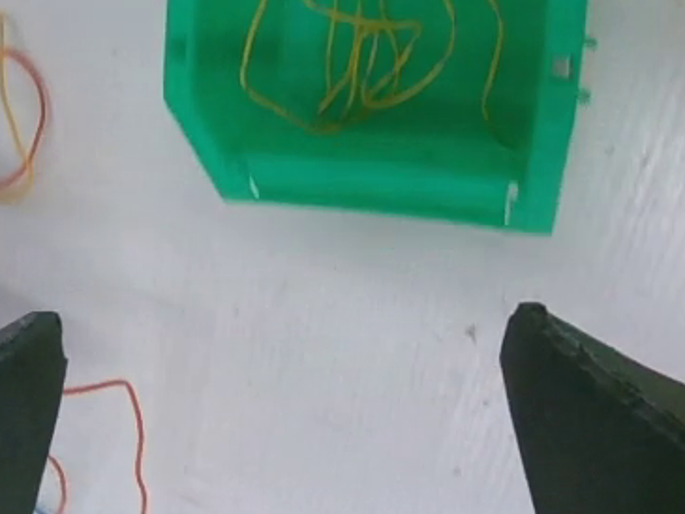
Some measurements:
- the spot at pixel x=654, y=269 depth value: 30.1cm
- straight-line distance the spot at pixel x=582, y=362 to the green bin seen at x=197, y=87: 16.9cm
- deeper object, the spot at pixel x=582, y=362 vs the green bin seen at x=197, y=87: the green bin seen at x=197, y=87
